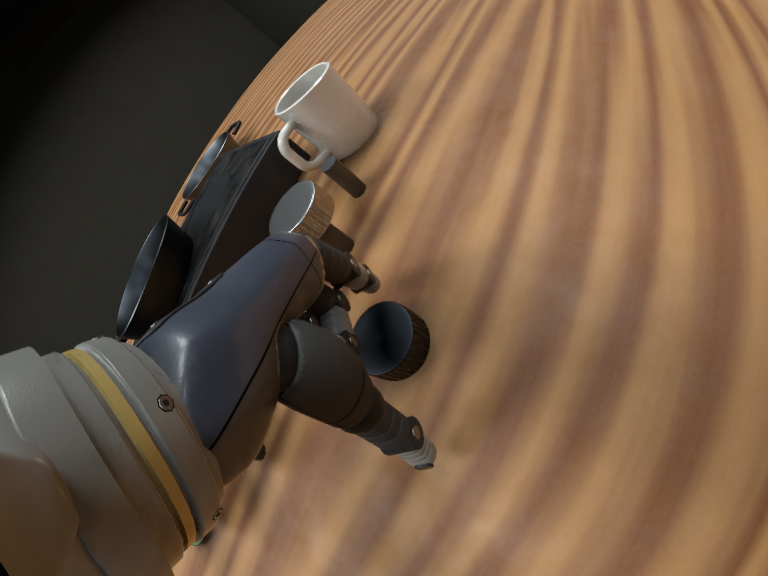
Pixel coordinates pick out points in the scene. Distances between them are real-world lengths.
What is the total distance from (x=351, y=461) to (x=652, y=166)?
0.911 feet

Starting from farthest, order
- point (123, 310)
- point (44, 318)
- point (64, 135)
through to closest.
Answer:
point (44, 318) → point (64, 135) → point (123, 310)

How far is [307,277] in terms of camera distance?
12.0 cm

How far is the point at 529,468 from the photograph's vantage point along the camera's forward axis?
142 millimetres

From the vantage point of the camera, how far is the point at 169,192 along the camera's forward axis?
16.732ft

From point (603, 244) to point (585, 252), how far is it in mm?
12

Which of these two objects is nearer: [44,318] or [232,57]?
[44,318]

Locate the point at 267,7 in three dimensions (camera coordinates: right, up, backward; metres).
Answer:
(-2.309, 5.559, -4.673)

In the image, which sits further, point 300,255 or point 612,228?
point 612,228

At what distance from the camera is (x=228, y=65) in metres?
5.189

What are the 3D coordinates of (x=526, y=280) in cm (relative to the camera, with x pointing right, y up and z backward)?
(8.4, 0.4, -18.4)

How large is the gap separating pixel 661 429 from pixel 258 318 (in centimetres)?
17.8

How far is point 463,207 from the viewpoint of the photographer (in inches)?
9.12

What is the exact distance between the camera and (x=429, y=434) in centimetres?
18.2

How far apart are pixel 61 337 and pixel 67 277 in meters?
1.101

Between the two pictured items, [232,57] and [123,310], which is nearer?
[123,310]

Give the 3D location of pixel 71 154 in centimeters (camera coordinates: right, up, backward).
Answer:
(-527.1, 225.2, -353.0)

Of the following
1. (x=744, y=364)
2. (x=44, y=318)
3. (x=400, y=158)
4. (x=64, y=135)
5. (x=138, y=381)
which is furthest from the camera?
(x=44, y=318)

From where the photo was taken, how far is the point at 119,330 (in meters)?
0.360

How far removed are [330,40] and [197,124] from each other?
20.211 ft

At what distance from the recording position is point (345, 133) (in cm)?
32.2

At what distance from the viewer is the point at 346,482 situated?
0.654 feet

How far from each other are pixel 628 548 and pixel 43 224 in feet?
22.299
